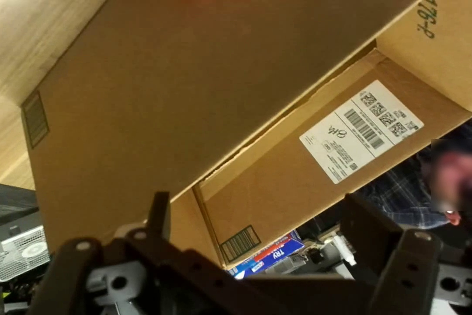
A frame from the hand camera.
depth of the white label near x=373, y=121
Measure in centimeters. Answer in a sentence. The estimated depth of the white label near x=373, y=121 from the camera is 49.6 cm.
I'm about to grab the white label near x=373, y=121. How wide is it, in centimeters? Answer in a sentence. The span of the white label near x=373, y=121 from edge to edge is 9.9 cm.
